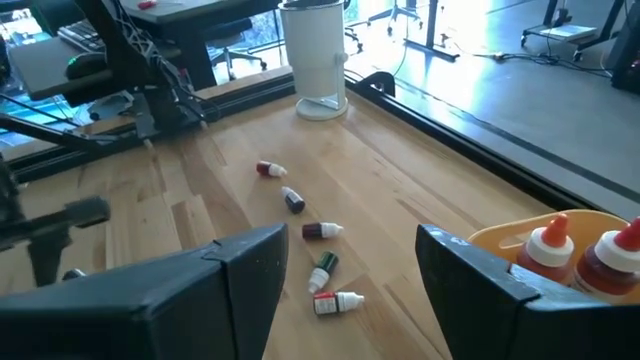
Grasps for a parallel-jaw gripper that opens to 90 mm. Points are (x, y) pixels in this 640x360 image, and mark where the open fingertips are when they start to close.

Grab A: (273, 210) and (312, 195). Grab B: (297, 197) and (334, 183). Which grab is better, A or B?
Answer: A

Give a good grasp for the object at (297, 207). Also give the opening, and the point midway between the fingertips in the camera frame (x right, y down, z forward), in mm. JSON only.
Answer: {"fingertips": [[279, 210], [303, 196]], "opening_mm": 39, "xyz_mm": [-46, 30, 438]}

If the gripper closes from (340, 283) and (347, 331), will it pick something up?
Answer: Yes

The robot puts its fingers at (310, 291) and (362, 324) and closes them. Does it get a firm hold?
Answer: No

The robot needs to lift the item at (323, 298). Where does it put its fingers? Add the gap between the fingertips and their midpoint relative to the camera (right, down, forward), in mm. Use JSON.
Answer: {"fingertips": [[338, 289], [340, 325]], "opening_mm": 38, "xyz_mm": [13, 123, 315]}

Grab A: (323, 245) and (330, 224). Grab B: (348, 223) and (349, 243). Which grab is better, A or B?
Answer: A

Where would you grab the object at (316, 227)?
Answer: [[313, 254], [337, 217]]

